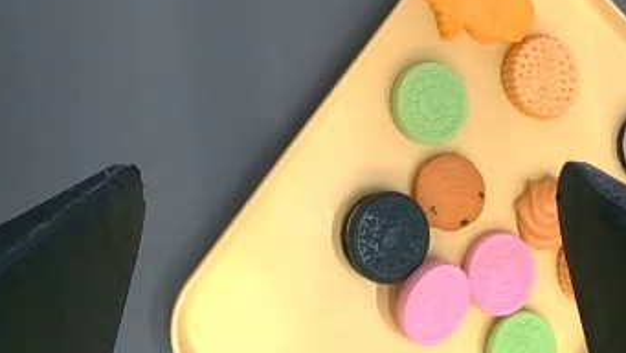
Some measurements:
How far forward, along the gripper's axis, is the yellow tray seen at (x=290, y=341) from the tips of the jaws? The yellow tray seen at (x=290, y=341): 4.8 centimetres.
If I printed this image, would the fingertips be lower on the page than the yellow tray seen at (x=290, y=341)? No.
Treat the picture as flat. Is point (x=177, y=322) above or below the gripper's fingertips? In the picture, point (x=177, y=322) is below the gripper's fingertips.
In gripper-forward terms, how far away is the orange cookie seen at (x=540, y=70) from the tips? Close to 19.0 centimetres.
